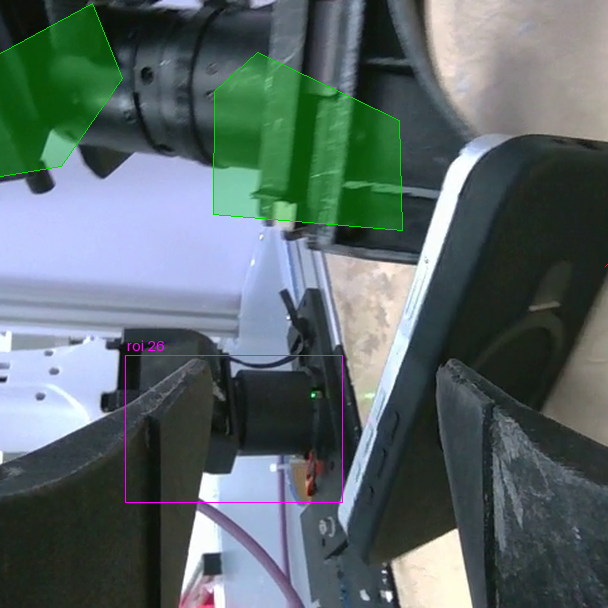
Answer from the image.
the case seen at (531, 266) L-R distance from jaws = Right 5.6 cm
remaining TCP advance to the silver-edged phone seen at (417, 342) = 0.7 cm
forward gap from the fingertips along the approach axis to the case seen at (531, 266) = 2.1 cm
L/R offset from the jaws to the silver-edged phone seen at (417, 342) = Right 2.6 cm
